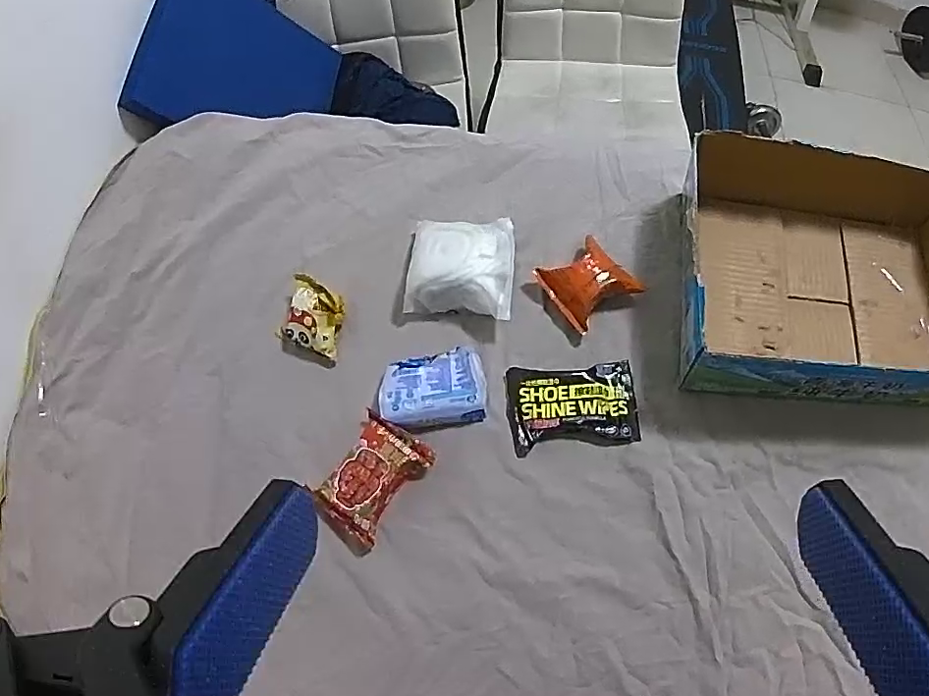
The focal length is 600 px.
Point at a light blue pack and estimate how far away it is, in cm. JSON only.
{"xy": [432, 388], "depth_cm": 58.6}
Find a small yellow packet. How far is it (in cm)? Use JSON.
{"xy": [315, 316], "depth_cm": 61.8}
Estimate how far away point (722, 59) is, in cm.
162.1
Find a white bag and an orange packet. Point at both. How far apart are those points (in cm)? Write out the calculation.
White bag: pixel (459, 268), depth ≈ 62.5 cm
Orange packet: pixel (586, 282), depth ≈ 63.3 cm
Offset in the image plane ≈ 13.6 cm
Depth offset = 63.3 − 62.5 = 0.8 cm
Total distance = √(offset in the image plane² + depth offset²) = √(13.6² + 0.8²) = 13.6 cm
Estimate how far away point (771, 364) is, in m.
0.52
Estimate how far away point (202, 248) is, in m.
0.68
